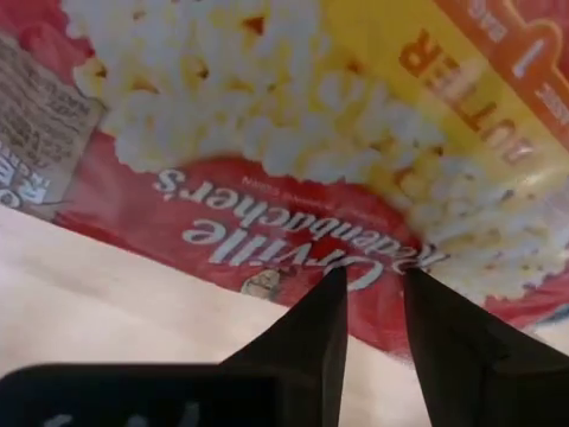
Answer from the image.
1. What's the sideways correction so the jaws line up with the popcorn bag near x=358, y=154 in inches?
left by 0.3 inches
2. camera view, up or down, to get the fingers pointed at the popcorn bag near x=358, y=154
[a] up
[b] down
[a]
